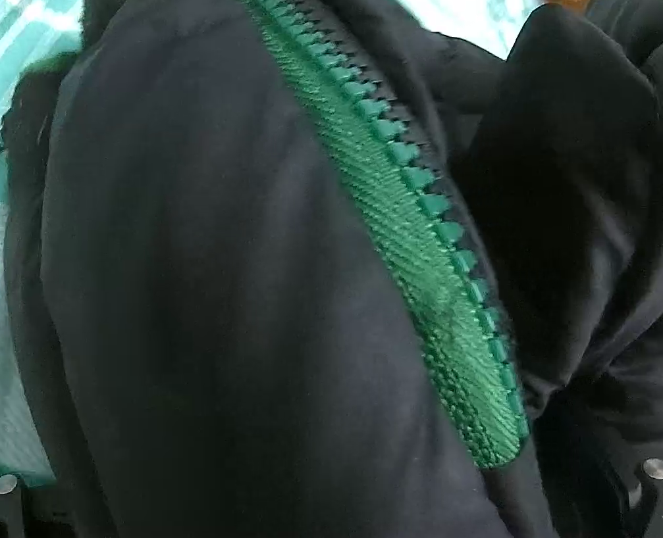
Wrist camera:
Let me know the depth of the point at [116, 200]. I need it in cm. 7 centimetres
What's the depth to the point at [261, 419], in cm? 7 centimetres
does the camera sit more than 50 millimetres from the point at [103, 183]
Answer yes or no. yes
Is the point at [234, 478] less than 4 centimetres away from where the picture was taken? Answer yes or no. no
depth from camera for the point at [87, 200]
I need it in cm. 7 centimetres
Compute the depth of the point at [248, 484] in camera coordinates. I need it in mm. 63 millimetres
